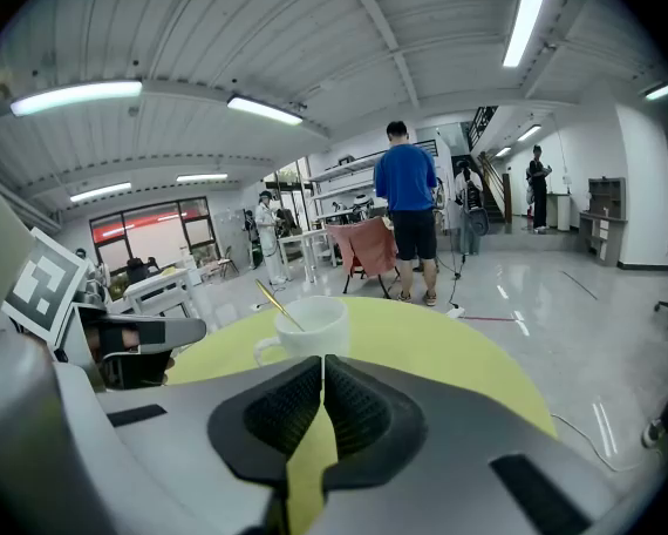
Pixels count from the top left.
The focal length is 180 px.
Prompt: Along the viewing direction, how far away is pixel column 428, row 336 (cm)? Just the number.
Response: 31.1

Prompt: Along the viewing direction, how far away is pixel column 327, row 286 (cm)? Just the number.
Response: 272.8

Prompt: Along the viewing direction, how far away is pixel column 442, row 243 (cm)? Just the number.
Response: 336.6

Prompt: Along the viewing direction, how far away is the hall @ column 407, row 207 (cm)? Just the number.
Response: 146.2

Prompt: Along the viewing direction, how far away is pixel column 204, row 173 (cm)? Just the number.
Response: 388.4

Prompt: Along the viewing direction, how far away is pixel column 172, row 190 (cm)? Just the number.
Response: 393.7

